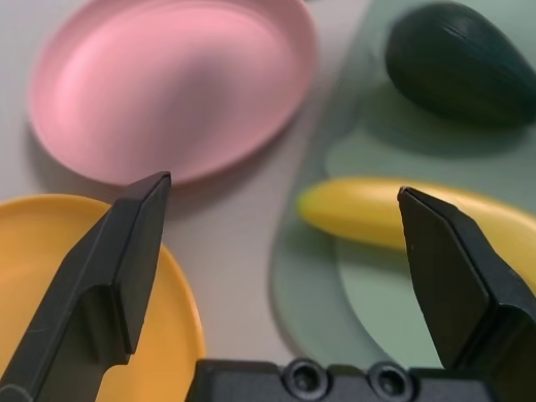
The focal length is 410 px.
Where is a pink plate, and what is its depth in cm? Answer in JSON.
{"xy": [186, 65], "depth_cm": 28.5}
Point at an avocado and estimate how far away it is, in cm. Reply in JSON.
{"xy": [449, 60], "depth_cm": 20.1}
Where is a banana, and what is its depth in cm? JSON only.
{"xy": [356, 209], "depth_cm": 18.0}
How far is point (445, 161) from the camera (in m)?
0.22
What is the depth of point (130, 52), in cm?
29.9
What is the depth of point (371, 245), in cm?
19.7
